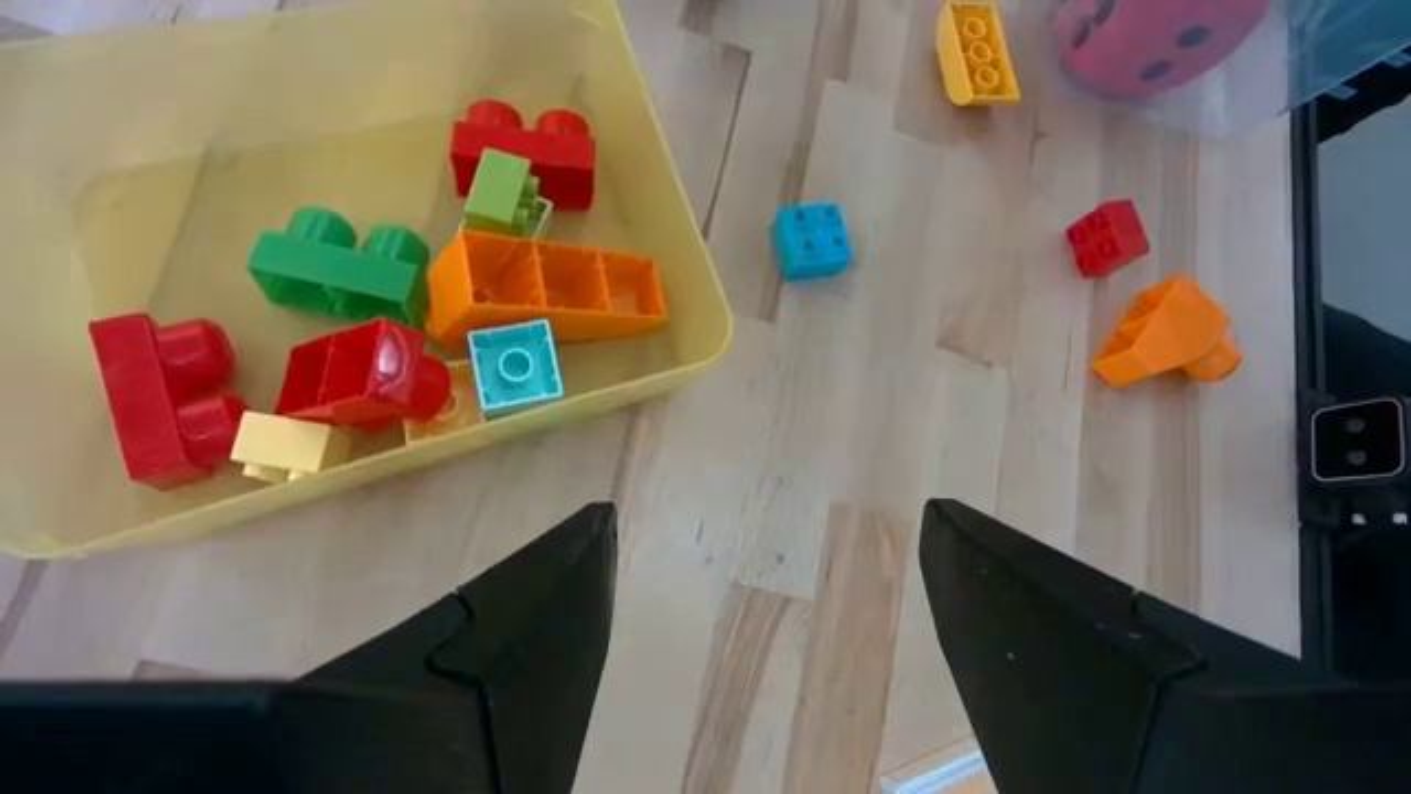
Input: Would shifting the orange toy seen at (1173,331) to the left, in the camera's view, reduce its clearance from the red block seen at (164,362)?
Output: yes
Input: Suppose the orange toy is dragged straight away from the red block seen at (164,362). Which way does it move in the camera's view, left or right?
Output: right
